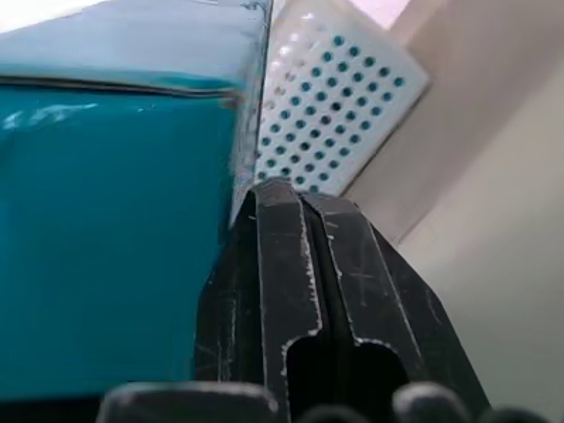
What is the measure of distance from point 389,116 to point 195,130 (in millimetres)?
366

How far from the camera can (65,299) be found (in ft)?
0.267

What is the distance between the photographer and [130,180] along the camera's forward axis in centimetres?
7.4

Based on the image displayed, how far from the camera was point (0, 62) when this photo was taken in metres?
0.072

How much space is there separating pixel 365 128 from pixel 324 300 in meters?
0.372

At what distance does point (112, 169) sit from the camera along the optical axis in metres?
0.073

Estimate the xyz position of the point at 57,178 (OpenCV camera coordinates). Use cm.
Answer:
(-3.0, -0.4, 7.3)

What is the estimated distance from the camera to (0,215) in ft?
0.246

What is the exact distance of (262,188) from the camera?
0.287 feet

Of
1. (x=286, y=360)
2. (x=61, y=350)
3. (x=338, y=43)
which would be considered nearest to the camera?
(x=286, y=360)

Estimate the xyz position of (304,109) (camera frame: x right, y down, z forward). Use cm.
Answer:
(1.7, -7.6, 41.7)

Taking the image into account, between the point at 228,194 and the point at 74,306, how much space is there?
0.095 feet

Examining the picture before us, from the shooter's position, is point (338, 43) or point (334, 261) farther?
point (338, 43)

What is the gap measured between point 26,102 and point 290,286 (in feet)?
0.136

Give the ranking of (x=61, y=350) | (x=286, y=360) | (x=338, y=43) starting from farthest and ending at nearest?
(x=338, y=43), (x=61, y=350), (x=286, y=360)

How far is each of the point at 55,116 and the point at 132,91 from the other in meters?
0.010

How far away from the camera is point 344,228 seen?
0.077 meters

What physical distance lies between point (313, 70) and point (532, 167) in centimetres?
21.4

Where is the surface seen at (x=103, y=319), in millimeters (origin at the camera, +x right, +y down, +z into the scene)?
(-26, 16, 83)

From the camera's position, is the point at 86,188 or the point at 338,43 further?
the point at 338,43

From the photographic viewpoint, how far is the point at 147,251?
0.078 meters

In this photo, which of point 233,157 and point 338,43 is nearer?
point 233,157

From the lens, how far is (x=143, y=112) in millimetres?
71
